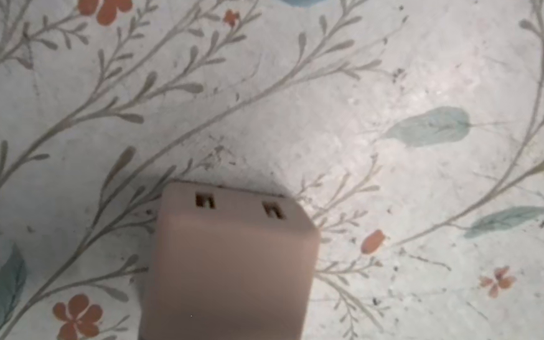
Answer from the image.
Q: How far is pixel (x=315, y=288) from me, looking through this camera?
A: 0.134 m
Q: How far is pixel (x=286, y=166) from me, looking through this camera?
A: 0.122 m
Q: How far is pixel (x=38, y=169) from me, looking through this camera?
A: 0.108 m
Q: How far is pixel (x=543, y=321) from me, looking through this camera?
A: 0.153 m
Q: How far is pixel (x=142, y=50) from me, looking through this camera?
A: 0.105 m
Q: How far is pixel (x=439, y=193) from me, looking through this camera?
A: 0.133 m
